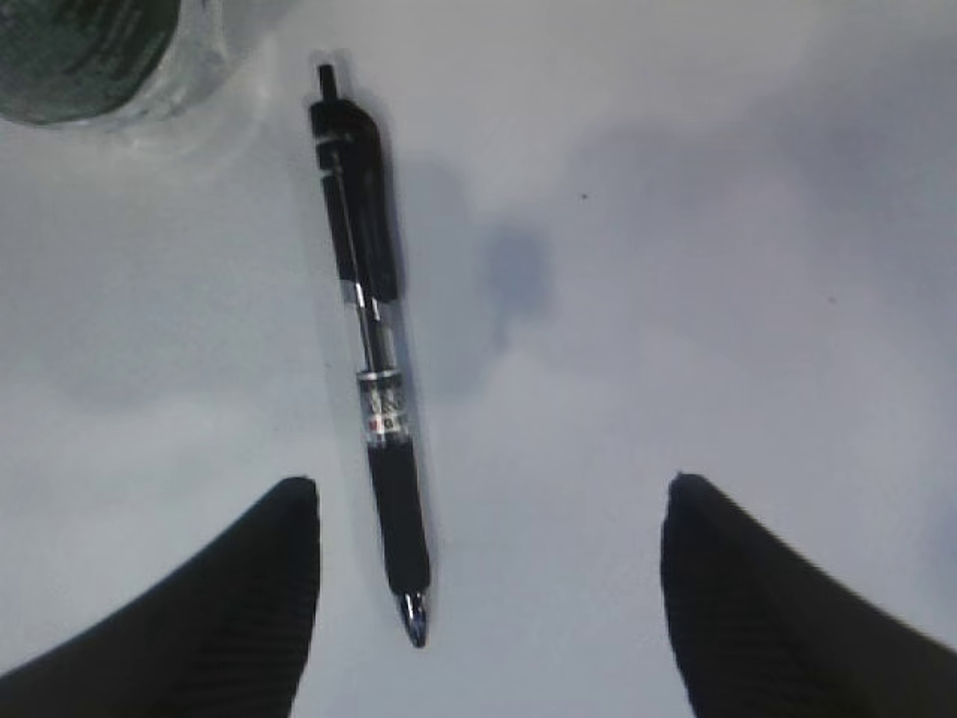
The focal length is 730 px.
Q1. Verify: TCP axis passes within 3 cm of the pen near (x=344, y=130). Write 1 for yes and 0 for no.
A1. 0

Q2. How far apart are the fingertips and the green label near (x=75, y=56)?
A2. 10.9 cm

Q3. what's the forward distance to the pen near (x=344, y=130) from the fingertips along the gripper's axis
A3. 8.0 cm

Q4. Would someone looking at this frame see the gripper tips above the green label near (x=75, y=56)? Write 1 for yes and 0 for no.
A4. 0

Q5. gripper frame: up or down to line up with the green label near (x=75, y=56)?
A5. up

